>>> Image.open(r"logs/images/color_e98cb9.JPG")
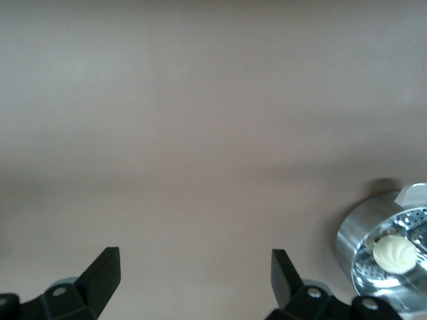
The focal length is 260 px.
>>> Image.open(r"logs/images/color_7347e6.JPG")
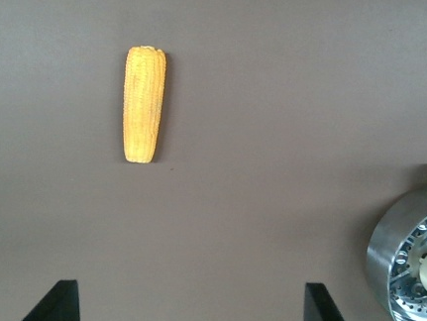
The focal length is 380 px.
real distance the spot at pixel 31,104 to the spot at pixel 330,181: 44 cm
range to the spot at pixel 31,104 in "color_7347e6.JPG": 54 cm
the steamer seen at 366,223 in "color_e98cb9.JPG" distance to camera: 48 cm
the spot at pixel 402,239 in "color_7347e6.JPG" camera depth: 49 cm
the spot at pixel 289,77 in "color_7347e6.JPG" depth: 53 cm
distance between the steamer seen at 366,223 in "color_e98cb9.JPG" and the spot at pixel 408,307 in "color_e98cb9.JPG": 23 cm
